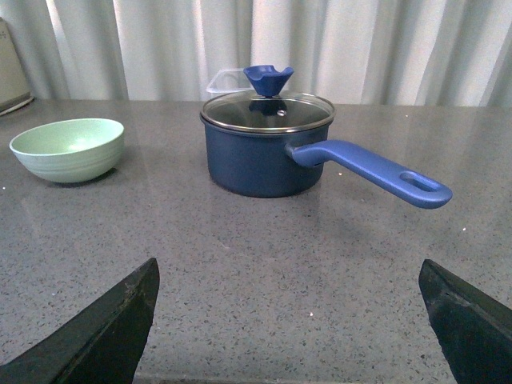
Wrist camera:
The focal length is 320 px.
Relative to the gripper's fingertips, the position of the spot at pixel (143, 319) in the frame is lower.
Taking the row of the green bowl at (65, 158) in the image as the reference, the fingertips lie below it.
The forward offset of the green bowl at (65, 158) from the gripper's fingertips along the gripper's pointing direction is 10.6 inches.
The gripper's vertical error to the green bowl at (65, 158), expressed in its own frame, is 3.1 inches down.
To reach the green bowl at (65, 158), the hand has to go left.
